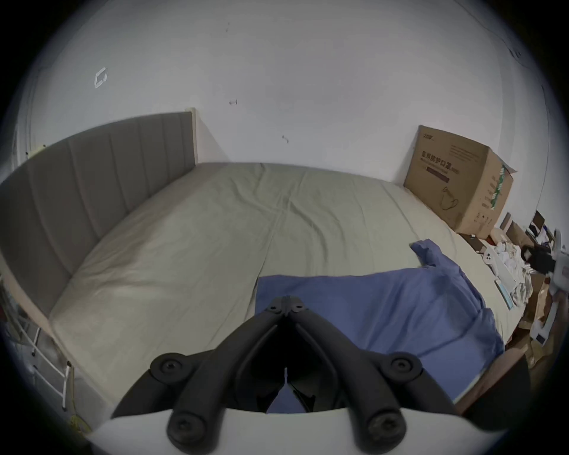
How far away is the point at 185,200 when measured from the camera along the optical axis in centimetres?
54.9

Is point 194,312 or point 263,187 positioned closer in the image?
point 194,312

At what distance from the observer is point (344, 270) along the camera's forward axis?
35.0 centimetres

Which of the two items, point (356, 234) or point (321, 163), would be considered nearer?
point (356, 234)

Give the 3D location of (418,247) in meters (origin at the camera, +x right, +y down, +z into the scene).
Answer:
(0.413, 0.060, 0.411)

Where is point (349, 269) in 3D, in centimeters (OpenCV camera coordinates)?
(14.4, 9.2, 35.3)

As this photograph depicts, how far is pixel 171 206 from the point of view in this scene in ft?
1.68

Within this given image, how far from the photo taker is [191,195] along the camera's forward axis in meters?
0.59

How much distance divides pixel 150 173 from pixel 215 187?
0.31 m

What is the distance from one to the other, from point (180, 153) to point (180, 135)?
0.10m

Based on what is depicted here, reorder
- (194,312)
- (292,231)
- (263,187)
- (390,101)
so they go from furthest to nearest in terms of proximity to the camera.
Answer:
(390,101), (263,187), (292,231), (194,312)

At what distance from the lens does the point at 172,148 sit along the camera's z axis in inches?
26.39

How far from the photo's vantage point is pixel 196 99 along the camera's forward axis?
0.76 metres

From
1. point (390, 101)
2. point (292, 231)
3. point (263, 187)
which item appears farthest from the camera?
point (390, 101)

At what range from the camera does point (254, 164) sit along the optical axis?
3.165ft

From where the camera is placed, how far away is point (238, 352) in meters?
0.05

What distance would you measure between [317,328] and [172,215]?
55.2 cm

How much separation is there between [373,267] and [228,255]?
1.114 ft

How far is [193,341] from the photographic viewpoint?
195mm

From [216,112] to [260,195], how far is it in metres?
0.72

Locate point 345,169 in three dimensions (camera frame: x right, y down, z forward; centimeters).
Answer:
(41.2, -39.5, 104.5)

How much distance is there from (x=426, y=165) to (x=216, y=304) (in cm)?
130.8

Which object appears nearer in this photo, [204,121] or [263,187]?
[263,187]
